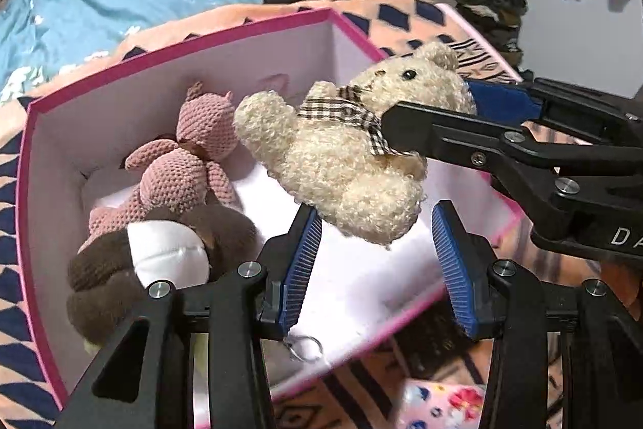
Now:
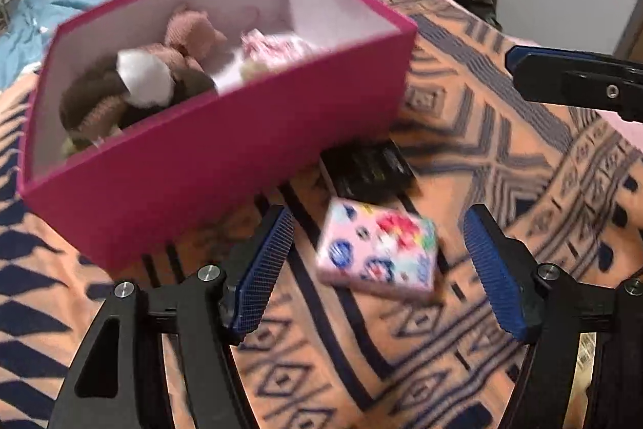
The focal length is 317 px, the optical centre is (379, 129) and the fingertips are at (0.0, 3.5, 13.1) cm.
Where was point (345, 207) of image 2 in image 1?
[419, 388]
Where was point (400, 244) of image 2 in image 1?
[467, 416]
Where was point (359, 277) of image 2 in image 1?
out of view
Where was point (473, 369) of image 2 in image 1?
out of view
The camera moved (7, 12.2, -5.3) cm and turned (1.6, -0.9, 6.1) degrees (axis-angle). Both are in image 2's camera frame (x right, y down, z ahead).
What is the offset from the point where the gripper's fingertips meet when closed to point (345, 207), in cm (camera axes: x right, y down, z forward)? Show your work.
In image 1: (419, 388)
Lens distortion: too large to triangulate
Depth ≈ 20.5 cm
Right of the camera ≈ -2.2 cm
Down from the camera ≈ 5.2 cm
From the fingertips = (right, down, depth) - fingertips = (-2.2, 5.2, 20.5) - (0.0, 3.5, 13.1) = (-2.2, 1.7, 7.4) cm
Would closing now pinch that exact spot? no
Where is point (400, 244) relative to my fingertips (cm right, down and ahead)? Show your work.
In image 1: (467, 416)
Lens distortion: too large to triangulate
Depth ≈ 19.1 cm
Right of the camera ≈ 1.3 cm
Down from the camera ≈ 7.2 cm
From the fingertips = (right, down, depth) - fingertips = (1.3, 7.2, 19.1) - (0.0, 3.5, 13.1) = (1.3, 3.7, 6.0) cm
Would closing now pinch that exact spot? no
